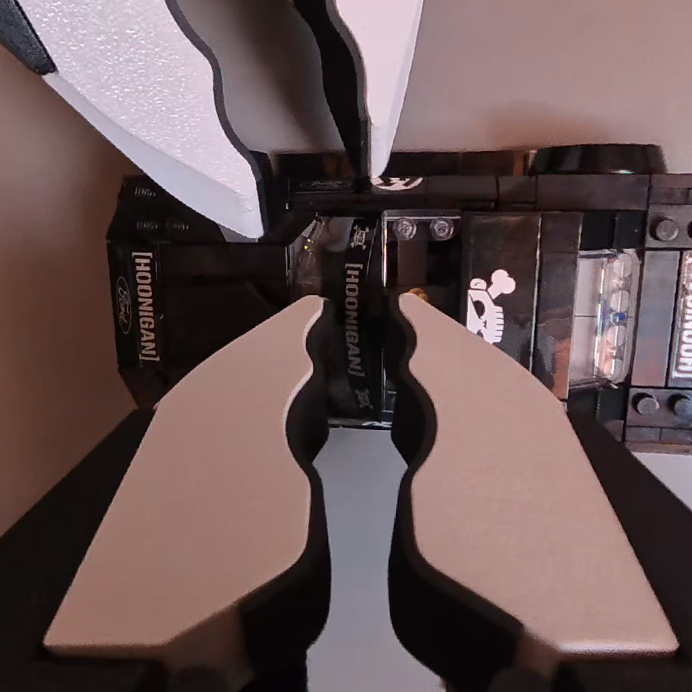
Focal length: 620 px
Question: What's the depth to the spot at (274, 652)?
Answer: The spot at (274, 652) appears at a camera distance of 72 mm.

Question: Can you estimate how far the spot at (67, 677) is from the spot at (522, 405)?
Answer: The straight-line distance between the spot at (522, 405) and the spot at (67, 677) is 69 mm.

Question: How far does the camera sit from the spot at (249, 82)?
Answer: Looking through the camera, the spot at (249, 82) is about 169 mm away.

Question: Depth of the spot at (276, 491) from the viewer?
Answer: The range from the camera to the spot at (276, 491) is 82 mm.

